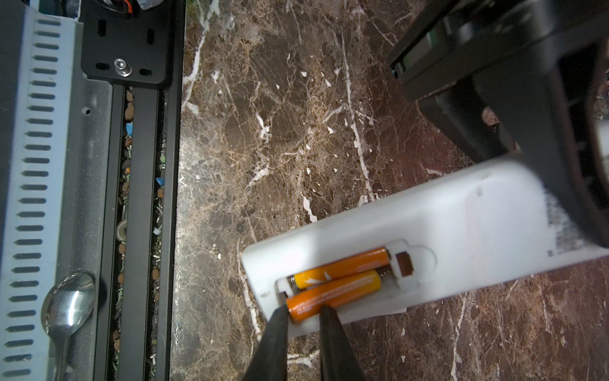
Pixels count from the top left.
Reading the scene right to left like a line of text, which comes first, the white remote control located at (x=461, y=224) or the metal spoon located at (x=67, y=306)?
the white remote control
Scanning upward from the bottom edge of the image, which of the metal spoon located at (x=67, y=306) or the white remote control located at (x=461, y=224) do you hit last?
the white remote control
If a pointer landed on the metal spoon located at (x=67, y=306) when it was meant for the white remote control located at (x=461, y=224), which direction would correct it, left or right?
right
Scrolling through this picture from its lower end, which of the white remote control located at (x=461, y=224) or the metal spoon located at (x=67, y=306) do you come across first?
the metal spoon
